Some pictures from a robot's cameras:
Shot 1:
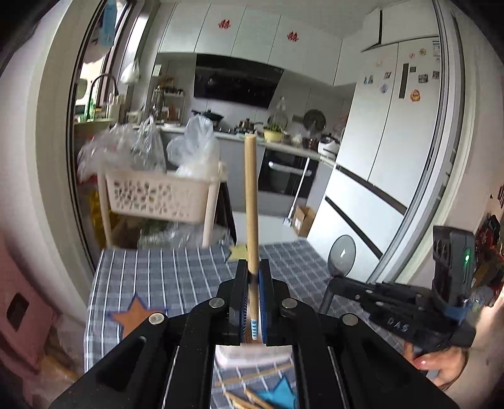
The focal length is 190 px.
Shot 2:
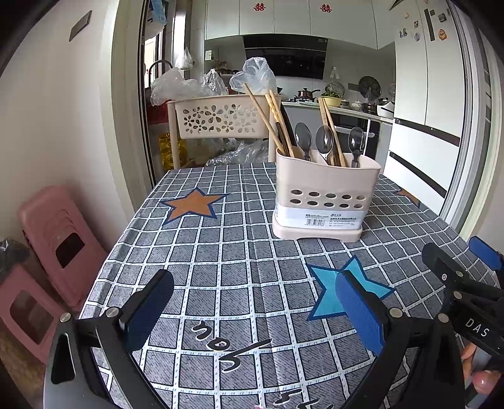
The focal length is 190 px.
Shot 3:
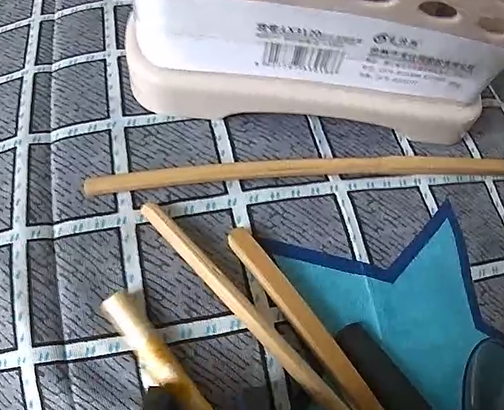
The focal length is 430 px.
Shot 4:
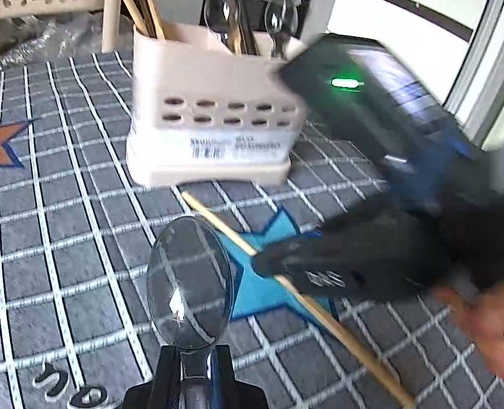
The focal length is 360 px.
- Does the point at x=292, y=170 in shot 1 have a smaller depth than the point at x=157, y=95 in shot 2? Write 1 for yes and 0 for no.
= 0
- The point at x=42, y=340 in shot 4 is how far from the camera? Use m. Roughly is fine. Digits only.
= 0.2
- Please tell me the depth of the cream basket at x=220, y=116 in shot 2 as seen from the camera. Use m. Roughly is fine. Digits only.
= 0.6
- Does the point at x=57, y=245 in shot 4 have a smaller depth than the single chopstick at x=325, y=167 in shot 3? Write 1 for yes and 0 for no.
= 0
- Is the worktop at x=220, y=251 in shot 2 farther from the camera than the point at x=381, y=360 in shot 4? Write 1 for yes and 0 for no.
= 1
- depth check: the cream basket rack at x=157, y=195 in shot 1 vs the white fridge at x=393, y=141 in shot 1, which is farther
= white fridge
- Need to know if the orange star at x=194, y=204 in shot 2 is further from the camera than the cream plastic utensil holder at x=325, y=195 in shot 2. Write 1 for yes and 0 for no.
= 1
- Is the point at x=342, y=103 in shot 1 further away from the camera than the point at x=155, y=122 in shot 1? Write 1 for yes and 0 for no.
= 1
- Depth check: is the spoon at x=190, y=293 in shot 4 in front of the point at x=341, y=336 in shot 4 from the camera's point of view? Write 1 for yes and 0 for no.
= 1
